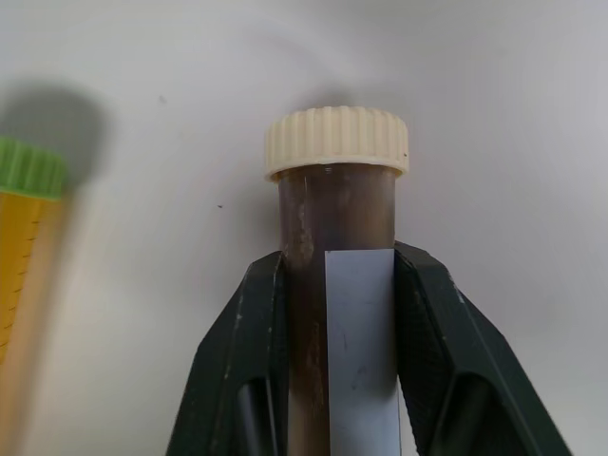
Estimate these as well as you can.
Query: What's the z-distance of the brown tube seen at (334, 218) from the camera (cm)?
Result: Looks like 7.6 cm.
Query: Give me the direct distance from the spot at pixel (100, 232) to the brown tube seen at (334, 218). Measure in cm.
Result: Approximately 6.7 cm.
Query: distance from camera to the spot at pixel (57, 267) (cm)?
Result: The depth is 10.3 cm.
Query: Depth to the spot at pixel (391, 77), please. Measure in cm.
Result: I'd estimate 10.4 cm.
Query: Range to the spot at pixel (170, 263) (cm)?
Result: It's roughly 10.1 cm from the lens.
